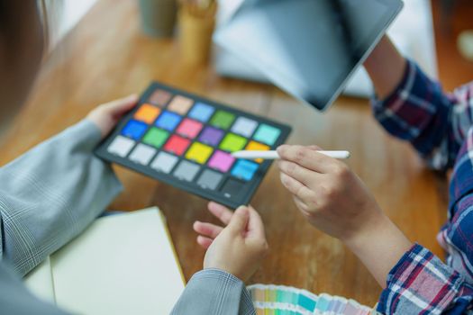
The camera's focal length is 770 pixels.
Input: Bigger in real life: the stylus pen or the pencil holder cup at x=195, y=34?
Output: stylus pen
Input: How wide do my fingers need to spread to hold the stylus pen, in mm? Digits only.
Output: 9
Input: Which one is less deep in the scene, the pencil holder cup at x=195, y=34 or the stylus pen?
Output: stylus pen
